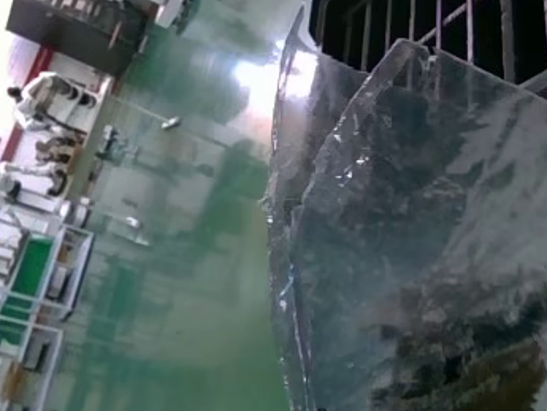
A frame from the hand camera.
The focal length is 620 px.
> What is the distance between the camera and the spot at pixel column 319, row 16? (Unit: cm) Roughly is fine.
73 cm
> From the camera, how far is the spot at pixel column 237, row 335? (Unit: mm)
2914 mm
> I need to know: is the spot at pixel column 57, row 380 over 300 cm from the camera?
yes
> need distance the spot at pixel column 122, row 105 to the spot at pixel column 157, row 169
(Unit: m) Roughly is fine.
2.60 m
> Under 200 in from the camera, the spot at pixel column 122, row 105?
no
